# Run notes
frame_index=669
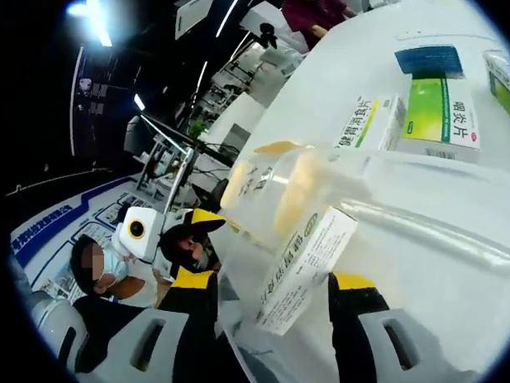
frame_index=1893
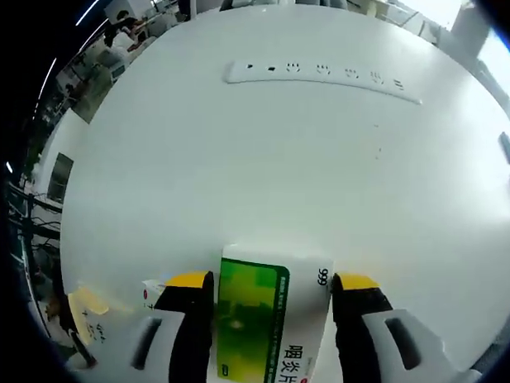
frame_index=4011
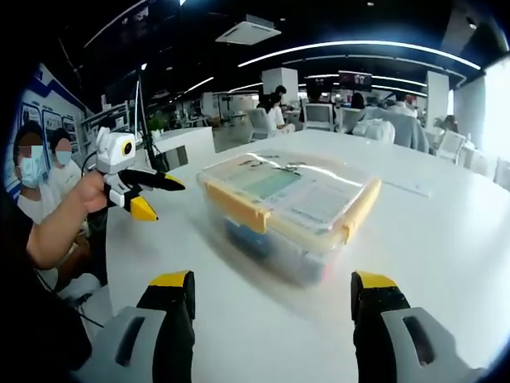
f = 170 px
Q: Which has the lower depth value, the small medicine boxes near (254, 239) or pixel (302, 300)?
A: Pixel (302, 300)
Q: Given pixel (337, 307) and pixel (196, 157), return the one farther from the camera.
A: Pixel (196, 157)
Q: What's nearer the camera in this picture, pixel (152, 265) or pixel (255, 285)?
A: Pixel (255, 285)
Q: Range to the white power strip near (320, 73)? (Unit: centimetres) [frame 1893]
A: 19 centimeters
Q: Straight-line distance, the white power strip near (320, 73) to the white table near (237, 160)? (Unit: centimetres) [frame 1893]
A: 17 centimeters
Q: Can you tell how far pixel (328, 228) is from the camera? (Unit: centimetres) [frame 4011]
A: 12 centimeters
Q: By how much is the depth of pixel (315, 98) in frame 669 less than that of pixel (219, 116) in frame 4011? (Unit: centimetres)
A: 478 centimeters
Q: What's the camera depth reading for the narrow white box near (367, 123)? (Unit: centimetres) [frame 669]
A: 15 centimeters
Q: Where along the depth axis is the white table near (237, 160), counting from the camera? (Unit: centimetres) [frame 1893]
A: 17 centimeters
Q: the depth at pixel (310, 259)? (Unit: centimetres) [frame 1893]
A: 11 centimeters
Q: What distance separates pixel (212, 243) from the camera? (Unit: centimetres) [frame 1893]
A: 15 centimeters
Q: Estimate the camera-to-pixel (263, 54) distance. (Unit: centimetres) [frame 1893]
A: 23 centimeters
